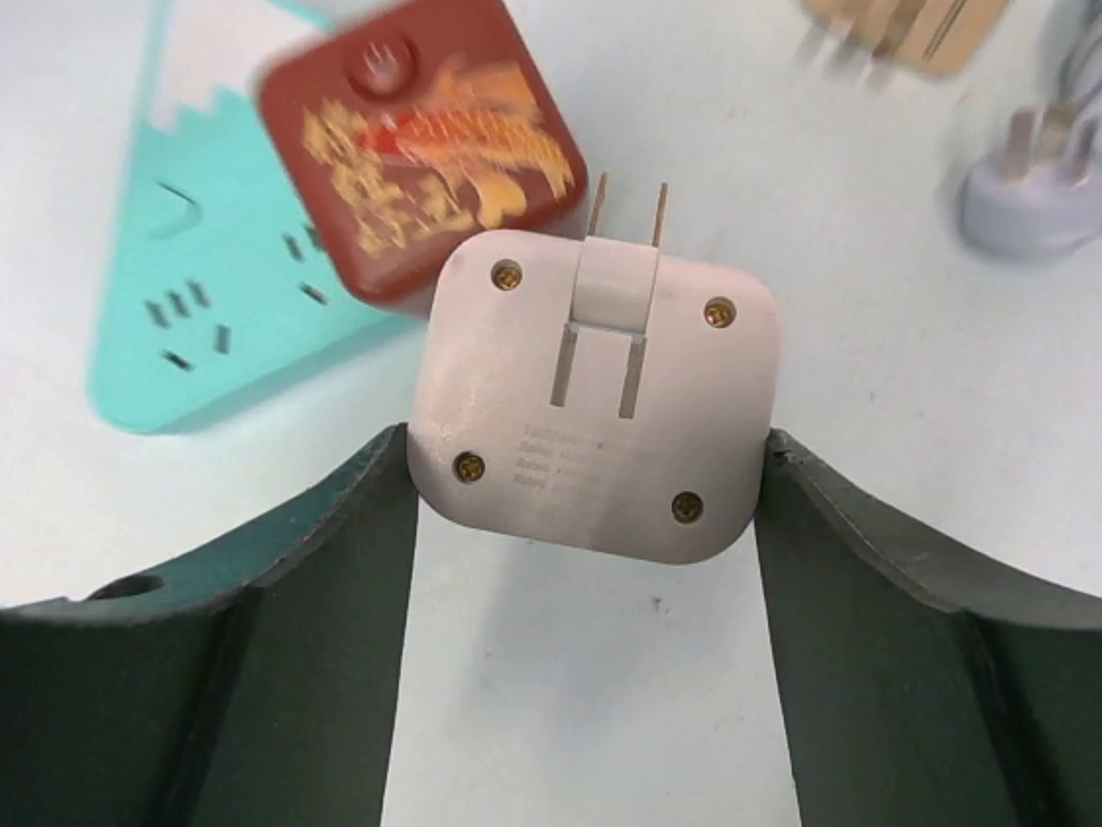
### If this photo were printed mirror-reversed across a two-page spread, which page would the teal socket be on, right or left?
Right

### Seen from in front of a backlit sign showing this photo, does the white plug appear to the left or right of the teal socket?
Right

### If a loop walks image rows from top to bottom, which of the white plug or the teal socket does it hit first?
The teal socket

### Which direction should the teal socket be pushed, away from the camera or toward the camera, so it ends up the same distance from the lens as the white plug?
Toward the camera

